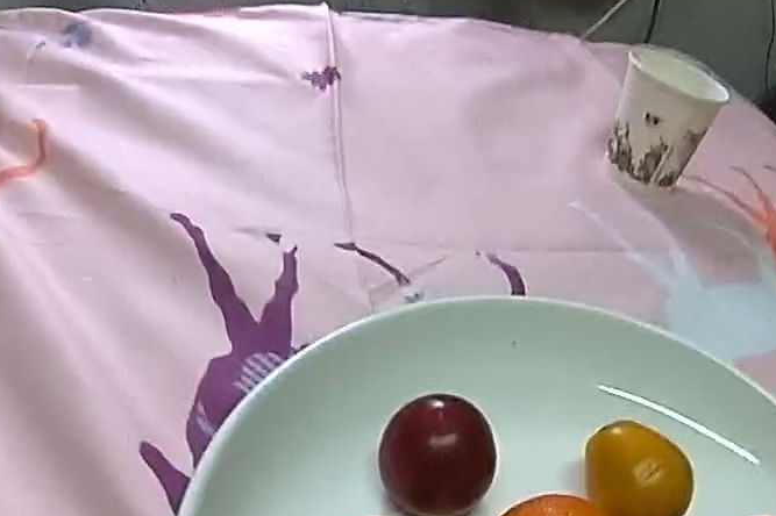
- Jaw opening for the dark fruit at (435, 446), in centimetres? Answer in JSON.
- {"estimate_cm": 4.1}
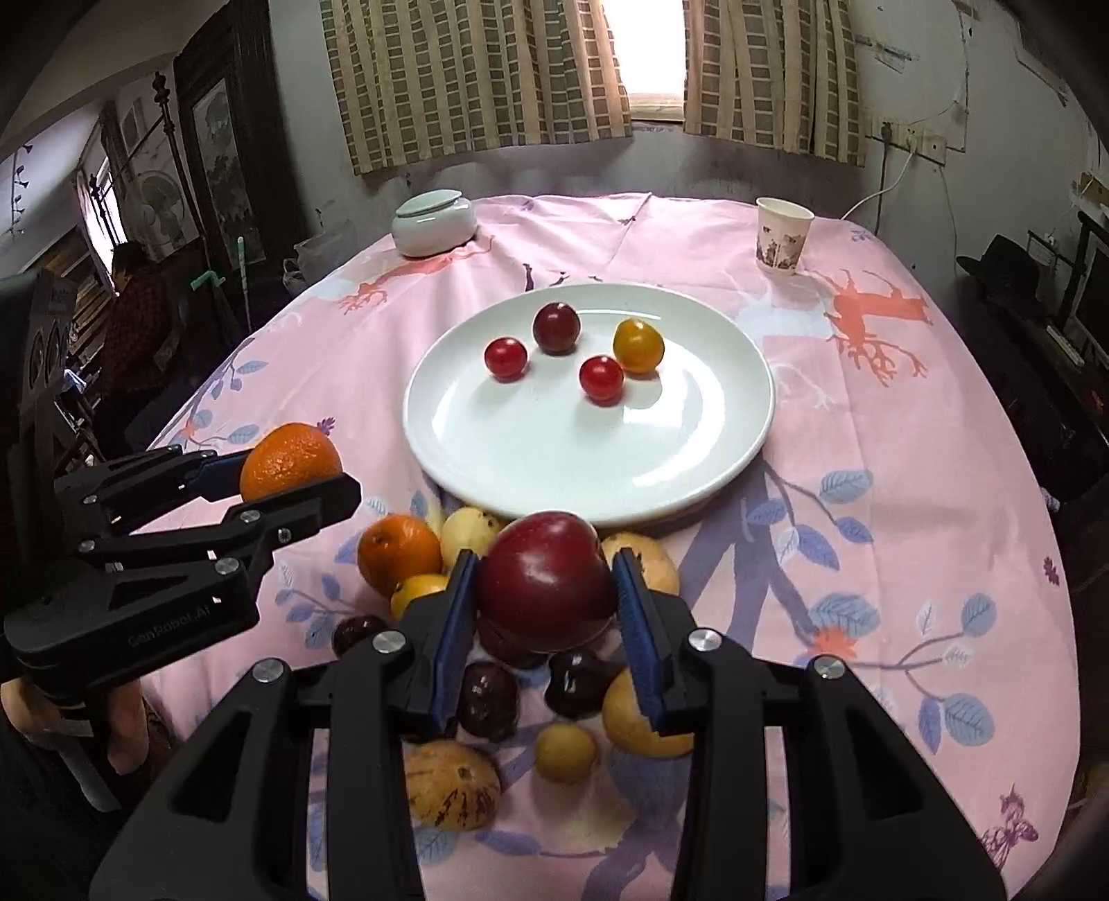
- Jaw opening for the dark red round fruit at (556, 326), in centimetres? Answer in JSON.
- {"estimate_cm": 3.8}
